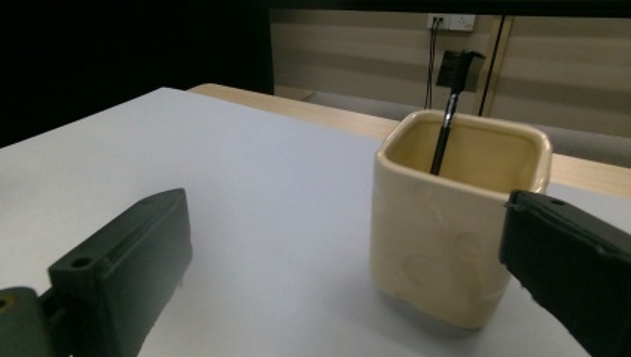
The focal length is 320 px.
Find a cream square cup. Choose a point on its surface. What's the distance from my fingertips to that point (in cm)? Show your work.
Where the fingertips would meet: at (340, 196), depth ~ 11.2 cm
Cream square cup: at (436, 220), depth ~ 16.2 cm
Ahead = object depth - fingertip depth = 16.2 - 11.2 = 5.0 cm
Right of the fingertips ~ 5.2 cm
Down from the fingertips ~ 1.5 cm
Distance = sqrt(ahead**2 + right**2 + down**2) = sqrt(5.0**2 + 5.2**2 + 1.5**2) = 7.4 cm
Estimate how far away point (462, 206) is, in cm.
15.0
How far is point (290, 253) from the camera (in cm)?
26.4
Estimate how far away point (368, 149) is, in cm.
39.0
